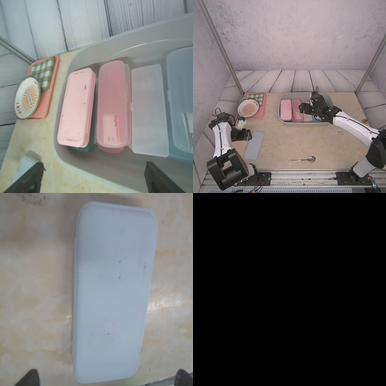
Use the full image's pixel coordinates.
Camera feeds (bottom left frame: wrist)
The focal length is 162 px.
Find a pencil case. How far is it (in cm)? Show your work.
Pixel: (113, 292)
Edges: (104, 381), (118, 204)
Size in pixels = √((118 - 104)² + (381 - 204)²) = 178 px
Actual size ≈ 20.3 cm
Distance from the camera = focal length × actual size / size in pixels = 162 × 20.3 / 178 = 18.5 cm
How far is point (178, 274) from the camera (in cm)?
23.1
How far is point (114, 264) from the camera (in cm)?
17.8
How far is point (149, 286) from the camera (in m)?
0.194
